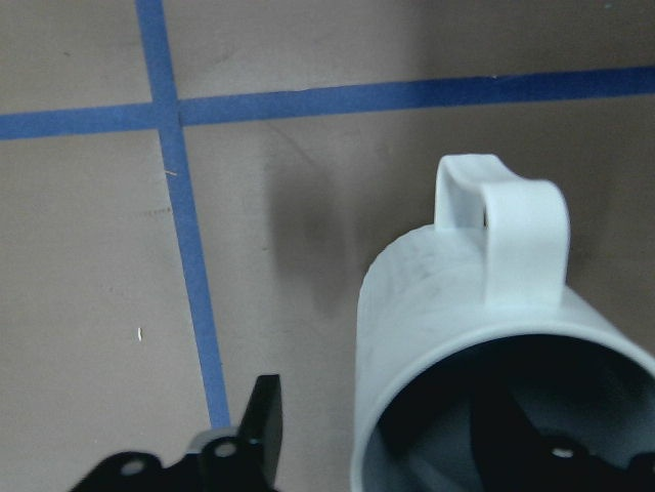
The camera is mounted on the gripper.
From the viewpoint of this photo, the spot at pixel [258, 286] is 21.0 cm away.
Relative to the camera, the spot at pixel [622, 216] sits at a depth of 19.2 cm.
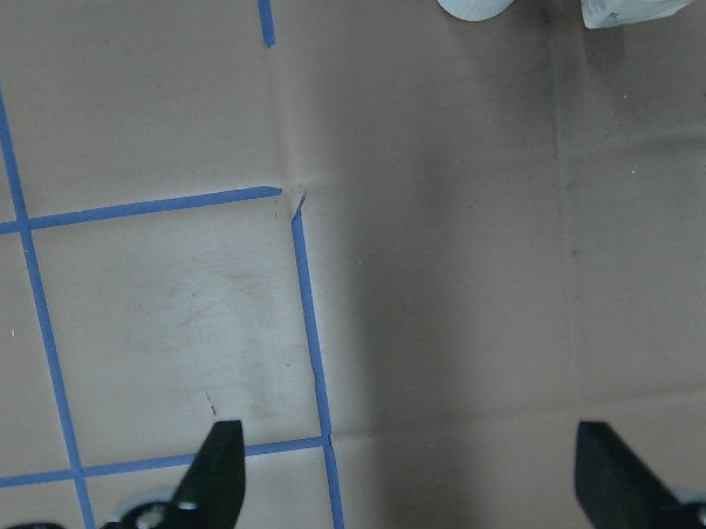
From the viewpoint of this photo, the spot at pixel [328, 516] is 52.4 cm away.
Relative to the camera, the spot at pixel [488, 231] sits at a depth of 48.3 cm.
